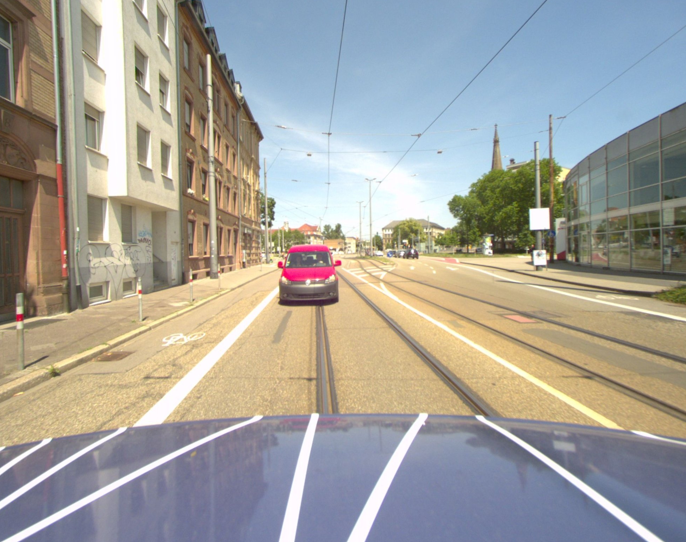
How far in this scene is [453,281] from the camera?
55.2 feet

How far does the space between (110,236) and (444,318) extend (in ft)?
34.0

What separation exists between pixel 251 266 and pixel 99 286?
22467 millimetres

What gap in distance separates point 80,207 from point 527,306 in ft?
42.4

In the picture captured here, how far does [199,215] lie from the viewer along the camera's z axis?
58.0 feet

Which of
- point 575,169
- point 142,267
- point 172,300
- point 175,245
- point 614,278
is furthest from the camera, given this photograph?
point 575,169

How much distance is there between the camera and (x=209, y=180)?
687 inches

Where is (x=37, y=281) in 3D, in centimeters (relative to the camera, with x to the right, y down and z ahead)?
(-740, 26, 710)

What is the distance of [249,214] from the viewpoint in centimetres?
3168

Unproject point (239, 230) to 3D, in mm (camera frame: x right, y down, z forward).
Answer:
(-9242, -3516, 27180)

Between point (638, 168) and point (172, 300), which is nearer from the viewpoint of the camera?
point (172, 300)

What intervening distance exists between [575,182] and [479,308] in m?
21.4

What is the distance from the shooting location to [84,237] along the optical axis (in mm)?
8546

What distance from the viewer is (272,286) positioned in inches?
626

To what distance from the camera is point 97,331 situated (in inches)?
264

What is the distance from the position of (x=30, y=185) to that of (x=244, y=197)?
77.8 feet

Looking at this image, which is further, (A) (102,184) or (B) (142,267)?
(B) (142,267)

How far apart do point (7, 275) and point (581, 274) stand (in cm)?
2375

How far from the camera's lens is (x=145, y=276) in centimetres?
1184

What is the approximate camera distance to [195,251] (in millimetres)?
17171

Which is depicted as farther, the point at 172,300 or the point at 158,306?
the point at 172,300

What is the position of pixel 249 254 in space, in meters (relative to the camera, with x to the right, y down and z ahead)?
(-9.50, -1.67, 31.00)

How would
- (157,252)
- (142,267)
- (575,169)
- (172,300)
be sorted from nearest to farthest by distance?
1. (172,300)
2. (142,267)
3. (157,252)
4. (575,169)
